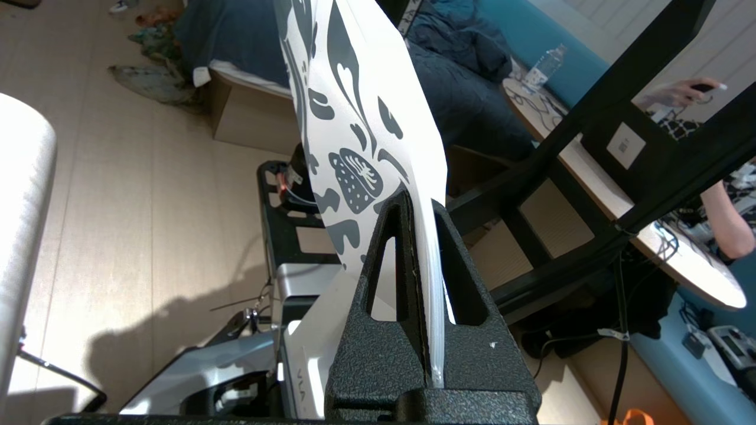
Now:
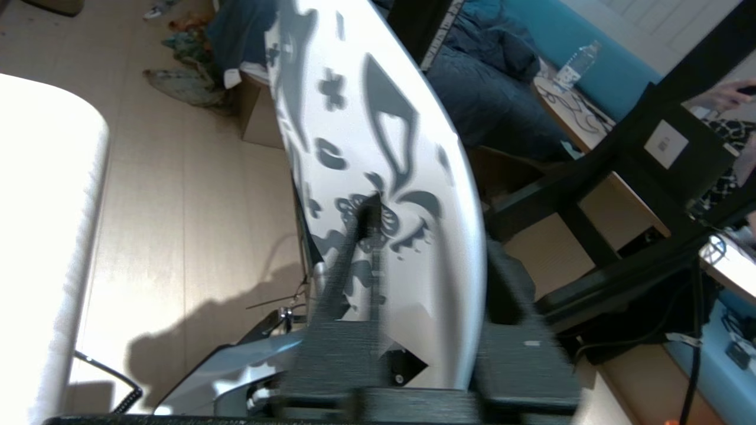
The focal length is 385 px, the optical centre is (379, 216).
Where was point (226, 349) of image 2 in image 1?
[193, 351]
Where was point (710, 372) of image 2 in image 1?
[669, 363]
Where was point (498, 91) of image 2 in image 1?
[470, 92]
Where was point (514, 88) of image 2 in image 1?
[486, 89]
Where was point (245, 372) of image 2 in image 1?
[213, 373]
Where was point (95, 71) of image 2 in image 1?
[57, 66]
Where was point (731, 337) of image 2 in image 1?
[688, 328]
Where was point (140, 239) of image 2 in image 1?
[106, 241]
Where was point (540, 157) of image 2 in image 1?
[511, 156]
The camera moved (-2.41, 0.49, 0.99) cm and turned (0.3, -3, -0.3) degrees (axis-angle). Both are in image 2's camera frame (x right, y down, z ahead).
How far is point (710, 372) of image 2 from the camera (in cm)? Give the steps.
Same point in image 1: (669, 363)
Lens distortion: small
Without the rotation = (669, 363) rotated by (-0.3, 3, 0.3) degrees = (702, 373)
Parallax in x = 702 − 710 = -8 px, too small to triangulate
Depth ≈ 125.8 cm
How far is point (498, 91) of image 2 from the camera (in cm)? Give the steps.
Same point in image 1: (470, 92)
Lens distortion: small
Without the rotation = (470, 92) rotated by (-0.3, 3, 0.3) degrees = (492, 93)
Parallax in x = 492 − 498 = -6 px, too small to triangulate
Depth ≈ 158.4 cm
